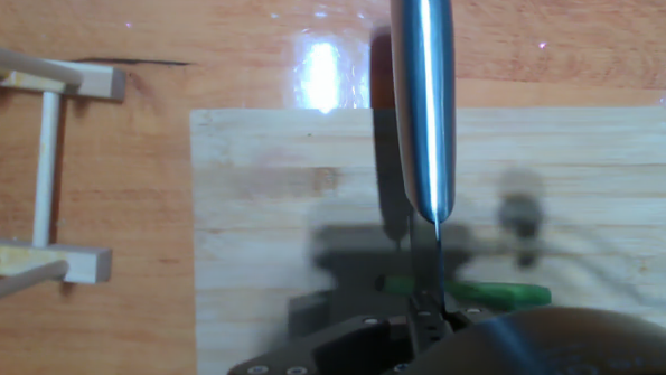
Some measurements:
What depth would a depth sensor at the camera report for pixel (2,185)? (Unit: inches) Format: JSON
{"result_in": 13.0}

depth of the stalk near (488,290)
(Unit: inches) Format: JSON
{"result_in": 12.3}

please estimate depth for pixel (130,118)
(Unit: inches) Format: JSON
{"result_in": 12.9}

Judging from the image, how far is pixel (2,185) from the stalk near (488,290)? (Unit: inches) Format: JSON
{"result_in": 12.4}

